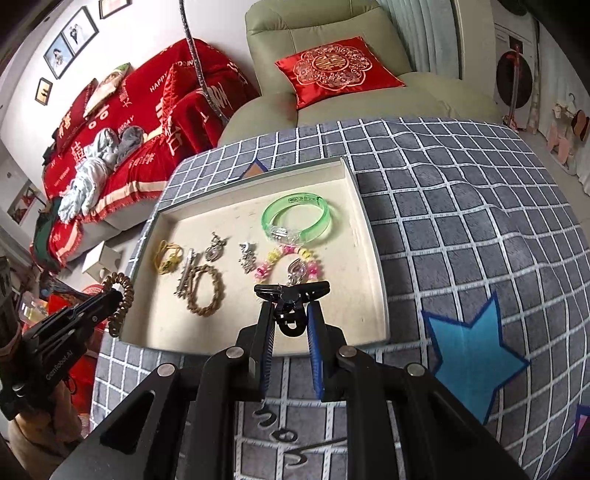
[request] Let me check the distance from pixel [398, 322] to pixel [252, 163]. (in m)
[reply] Close to 0.324 m.
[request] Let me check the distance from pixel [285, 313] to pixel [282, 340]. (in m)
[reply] Close to 0.083 m.
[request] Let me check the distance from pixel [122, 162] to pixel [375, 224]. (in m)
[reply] Close to 1.446 m.
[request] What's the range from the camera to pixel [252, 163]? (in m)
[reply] I'd say 0.362 m.
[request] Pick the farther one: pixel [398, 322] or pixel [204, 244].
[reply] Pixel [204, 244] is deeper.
